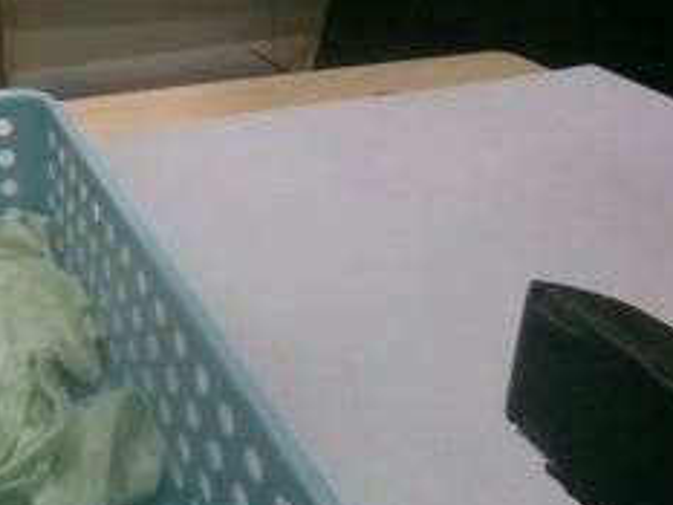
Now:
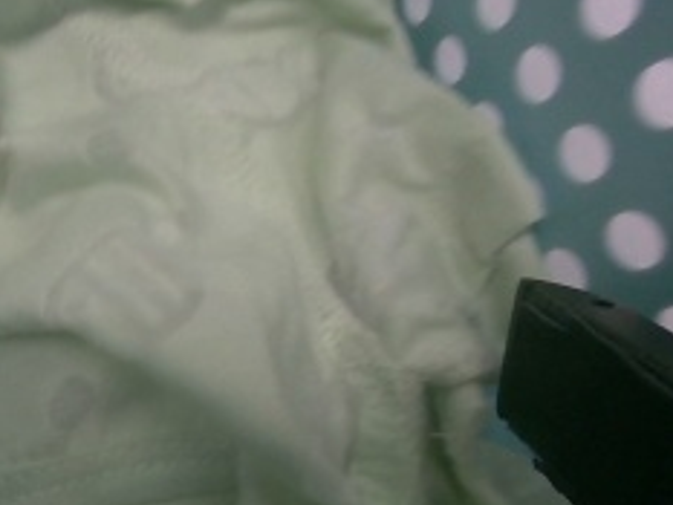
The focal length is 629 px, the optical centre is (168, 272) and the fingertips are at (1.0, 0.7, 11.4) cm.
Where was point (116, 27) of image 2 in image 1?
out of view
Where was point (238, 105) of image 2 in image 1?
out of view
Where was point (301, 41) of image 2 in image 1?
[14, 263]
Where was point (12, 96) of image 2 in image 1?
out of view
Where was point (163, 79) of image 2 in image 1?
out of view
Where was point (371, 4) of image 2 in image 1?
[38, 244]
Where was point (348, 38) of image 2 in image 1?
[29, 257]
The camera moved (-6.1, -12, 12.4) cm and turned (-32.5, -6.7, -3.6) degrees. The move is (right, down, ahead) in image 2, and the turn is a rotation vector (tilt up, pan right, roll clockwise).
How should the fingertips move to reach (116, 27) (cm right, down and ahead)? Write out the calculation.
Same point in image 1: out of view, so can't triangulate
Depth by eye ≈ 12.3 cm
Right of the camera = (x - centre x) * depth / focal length = (116 - 168) * 12.3 / 629 = -1.0 cm
Down from the camera = (y - centre y) * depth / focal length = (27 - 272) * 12.3 / 629 = -4.8 cm
From the fingertips = (right, down, depth) - fingertips = (-1.0, -4.8, 12.3) - (1.0, 0.7, 11.4) = (-2.0, -5.5, 0.9) cm
Is that point where the fingertips would close? no
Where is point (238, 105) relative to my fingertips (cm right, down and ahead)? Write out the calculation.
Same point in image 1: out of view, so can't triangulate
Depth by eye ≈ 11.9 cm
Right of the camera = (x - centre x) * depth / focal length = (238 - 168) * 11.9 / 629 = 1.3 cm
Down from the camera = (y - centre y) * depth / focal length = (105 - 272) * 11.9 / 629 = -3.2 cm
From the fingertips = (right, down, depth) - fingertips = (1.3, -3.2, 11.9) - (1.0, 0.7, 11.4) = (0.3, -3.9, 0.5) cm
Is that point where the fingertips would close? no
